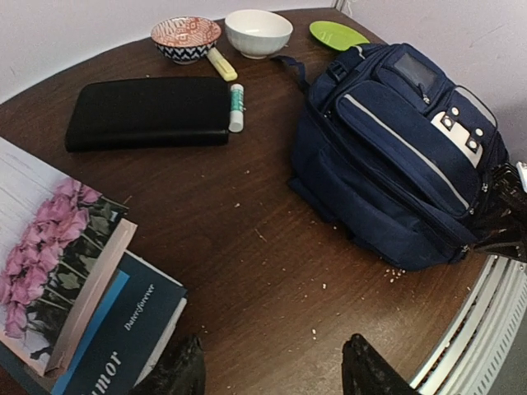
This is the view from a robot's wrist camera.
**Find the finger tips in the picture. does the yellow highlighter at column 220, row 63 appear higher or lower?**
In the picture, the yellow highlighter at column 220, row 63 appears higher than the finger tips.

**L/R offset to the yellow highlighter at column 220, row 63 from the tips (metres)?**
Should be 0.088 m to the left.

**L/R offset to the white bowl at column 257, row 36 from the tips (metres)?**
Should be 0.026 m to the left.

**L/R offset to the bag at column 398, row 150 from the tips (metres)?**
Should be 0.157 m to the right.

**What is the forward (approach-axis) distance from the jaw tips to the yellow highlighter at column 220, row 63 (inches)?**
That'd be 15.9 in.

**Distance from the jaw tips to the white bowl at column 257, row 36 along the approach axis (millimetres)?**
It's 397 mm.

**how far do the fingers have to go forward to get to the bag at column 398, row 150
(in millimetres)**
260 mm.

